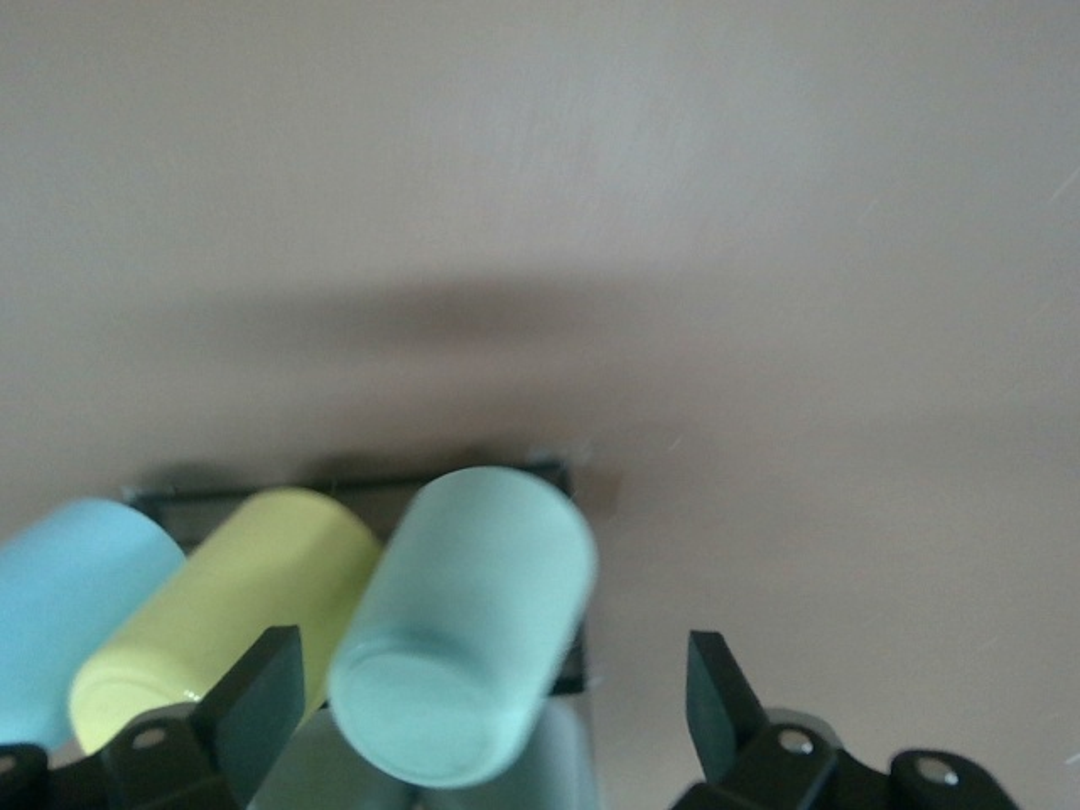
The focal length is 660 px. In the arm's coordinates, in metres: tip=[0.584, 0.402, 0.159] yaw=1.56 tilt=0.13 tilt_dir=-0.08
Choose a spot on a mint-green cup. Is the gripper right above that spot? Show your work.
Mint-green cup: at (459, 650)
Going straight down, the gripper lands at: (506, 594)
Error right in the picture ≈ -0.011 m
Error up in the picture ≈ -0.005 m
Picture right, in the arm's axes = (cos(yaw), sin(yaw)) = (cos(1.56), sin(1.56)) = (0.011, 1.000)
Picture up, in the arm's axes = (-sin(yaw), cos(yaw)) = (-1.000, 0.011)
Move = error right × picture right + error up × picture up = -0.011 × (0.011, 1.000) + (-0.005) × (-1.000, 0.011) = (0.005, -0.011) m
Target = tip + move = (0.584, 0.402) + (0.005, -0.011) = (0.589, 0.391) m
Distance to move = √(0.005² + (-0.011)²) = 0.012 m
Lined up (within 0.02 m)? 0.012 < 0.02, so yes
